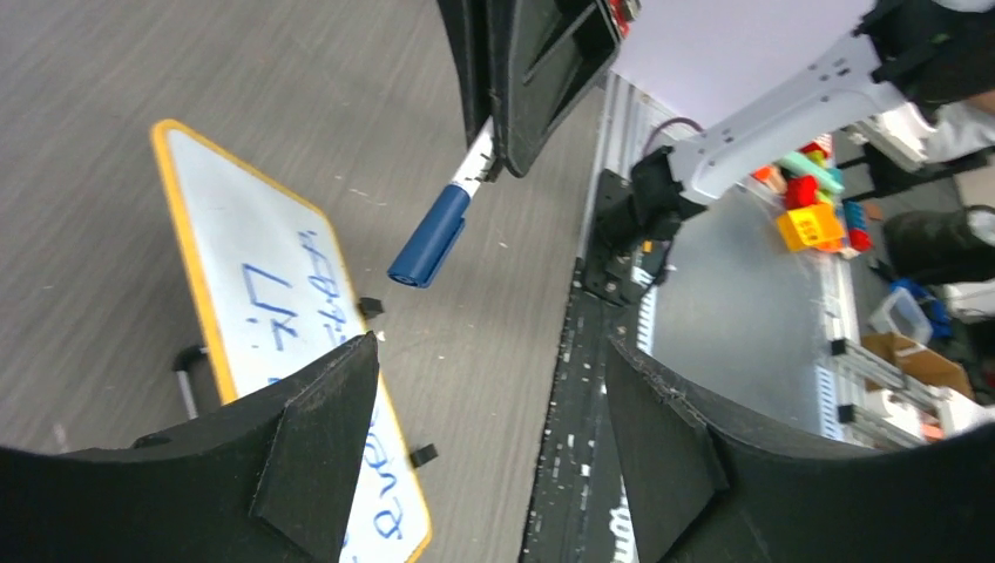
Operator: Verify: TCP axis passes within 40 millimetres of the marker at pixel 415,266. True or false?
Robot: True
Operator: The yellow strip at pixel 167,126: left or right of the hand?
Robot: left
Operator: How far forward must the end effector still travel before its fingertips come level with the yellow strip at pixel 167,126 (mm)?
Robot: 162
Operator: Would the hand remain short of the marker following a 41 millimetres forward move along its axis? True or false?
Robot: False
